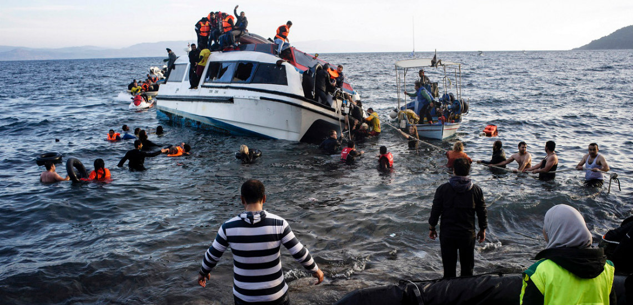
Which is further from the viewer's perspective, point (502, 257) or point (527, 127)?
point (527, 127)

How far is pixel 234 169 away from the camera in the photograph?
12.2 m

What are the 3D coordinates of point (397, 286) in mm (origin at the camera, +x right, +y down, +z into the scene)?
(811, 1352, 4203)

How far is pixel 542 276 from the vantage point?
110 inches

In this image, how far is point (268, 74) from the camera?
14289mm

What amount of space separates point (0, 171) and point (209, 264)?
41.9ft

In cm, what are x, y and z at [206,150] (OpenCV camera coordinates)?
(-388, -9, 1472)

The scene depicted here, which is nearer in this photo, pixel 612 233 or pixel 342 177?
pixel 612 233

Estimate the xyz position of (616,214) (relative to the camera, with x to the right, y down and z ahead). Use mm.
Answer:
(6079, 1256, 8492)

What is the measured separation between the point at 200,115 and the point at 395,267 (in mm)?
12470

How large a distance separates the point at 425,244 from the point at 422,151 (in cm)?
742

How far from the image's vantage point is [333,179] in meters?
11.1

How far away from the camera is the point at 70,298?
19.3 feet

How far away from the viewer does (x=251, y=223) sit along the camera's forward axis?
337 cm

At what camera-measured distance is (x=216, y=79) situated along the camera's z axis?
16.2 m

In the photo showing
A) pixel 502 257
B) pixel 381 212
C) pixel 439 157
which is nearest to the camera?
pixel 502 257

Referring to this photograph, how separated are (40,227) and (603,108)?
89.8ft

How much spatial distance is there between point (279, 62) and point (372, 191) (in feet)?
19.9

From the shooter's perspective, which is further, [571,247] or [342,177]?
[342,177]

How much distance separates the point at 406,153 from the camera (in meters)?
14.1

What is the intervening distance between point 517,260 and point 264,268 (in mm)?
4694

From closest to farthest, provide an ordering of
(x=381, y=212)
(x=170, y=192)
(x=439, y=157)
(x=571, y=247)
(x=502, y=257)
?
(x=571, y=247) < (x=502, y=257) < (x=381, y=212) < (x=170, y=192) < (x=439, y=157)

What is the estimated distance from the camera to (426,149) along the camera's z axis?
47.2 feet
